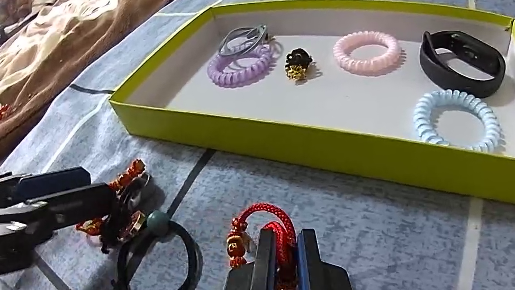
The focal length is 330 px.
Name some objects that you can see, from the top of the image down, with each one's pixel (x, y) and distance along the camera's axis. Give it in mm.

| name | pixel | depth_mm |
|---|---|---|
| pink coil hair tie | [345, 44] | 238 |
| black smart band | [477, 53] | 192 |
| black gold hair claw | [298, 61] | 223 |
| purple coil hair tie | [217, 71] | 249 |
| light blue coil hair tie | [424, 118] | 169 |

